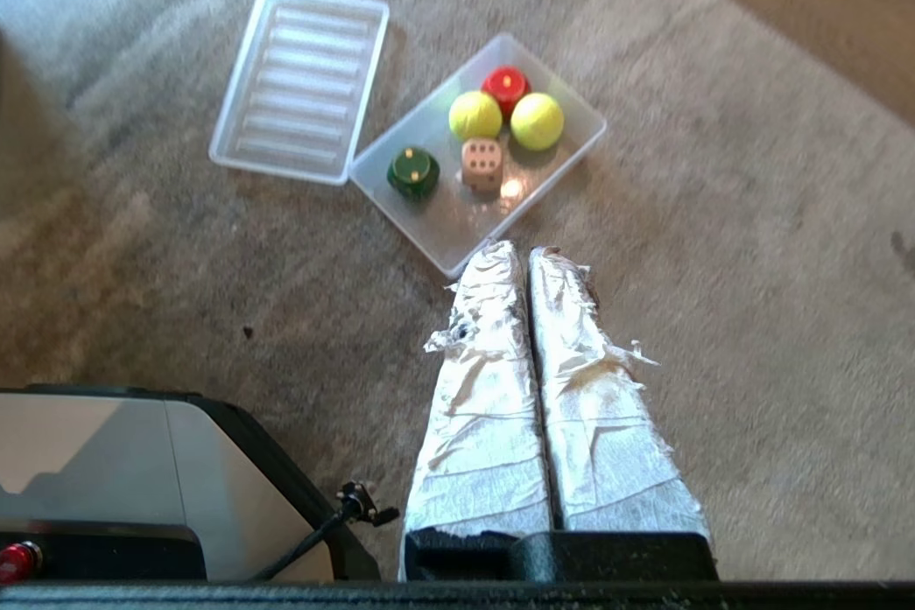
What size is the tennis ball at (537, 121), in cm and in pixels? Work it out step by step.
True size ≈ 6.5 cm
Edges: (518, 141), (557, 102)
Size in pixels = √((557 − 518)² + (141 − 102)²) = 55 px
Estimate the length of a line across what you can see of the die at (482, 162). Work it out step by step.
True size ≈ 6.4 cm
Edges: (482, 138), (482, 192)
Size in pixels = 192 − 138 = 54 px
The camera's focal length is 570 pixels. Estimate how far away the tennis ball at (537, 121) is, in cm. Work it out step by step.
Distance from the camera = focal length × true size ÷ size in pixels = 570 × 6.5 ÷ 55 = 67.4 cm
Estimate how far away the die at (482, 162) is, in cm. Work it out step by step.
Distance from the camera = focal length × true size ÷ size in pixels = 570 × 6.4 ÷ 54 = 67.6 cm
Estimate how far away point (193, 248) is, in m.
0.71
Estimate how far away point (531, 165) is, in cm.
72.0
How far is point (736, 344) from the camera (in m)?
0.68
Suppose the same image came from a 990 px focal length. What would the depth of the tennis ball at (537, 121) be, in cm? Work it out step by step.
Distance from the camera = focal length × true size ÷ size in pixels = 990 × 6.5 ÷ 55 = 117.0 cm
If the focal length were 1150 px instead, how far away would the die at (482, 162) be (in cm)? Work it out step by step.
Distance from the camera = focal length × true size ÷ size in pixels = 1150 × 6.4 ÷ 54 = 136.3 cm
